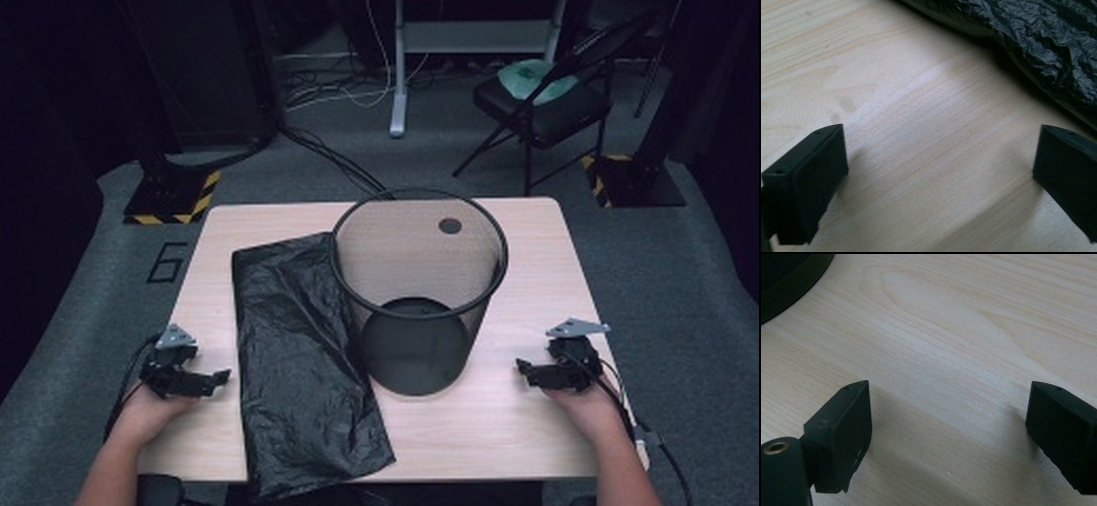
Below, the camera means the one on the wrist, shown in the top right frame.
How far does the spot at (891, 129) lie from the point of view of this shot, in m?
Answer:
It's roughly 0.126m from the lens.
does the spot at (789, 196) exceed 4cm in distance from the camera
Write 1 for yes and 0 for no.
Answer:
1
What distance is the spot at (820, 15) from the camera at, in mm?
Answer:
It's 154mm away.
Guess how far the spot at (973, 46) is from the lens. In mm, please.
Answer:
148mm.
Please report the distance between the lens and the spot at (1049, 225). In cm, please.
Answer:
Roughly 10.9cm.
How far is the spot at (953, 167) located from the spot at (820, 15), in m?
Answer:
I'd say 0.137m.
